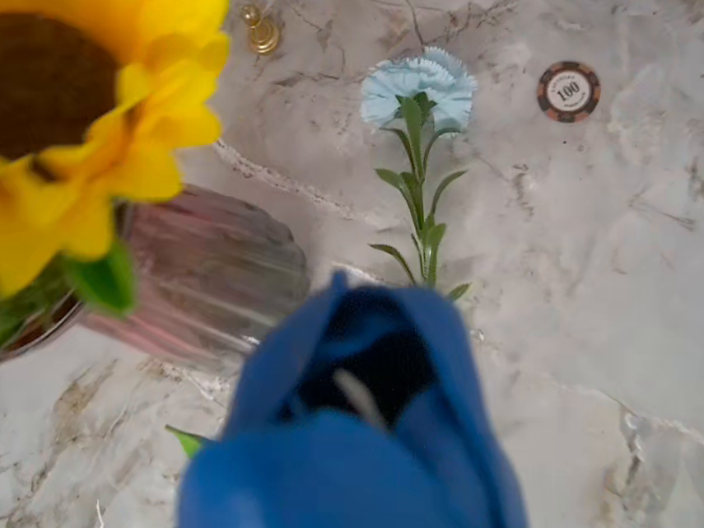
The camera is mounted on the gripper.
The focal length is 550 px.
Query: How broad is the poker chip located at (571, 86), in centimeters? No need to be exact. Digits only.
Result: 4
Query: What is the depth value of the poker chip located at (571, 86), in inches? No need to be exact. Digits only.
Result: 15
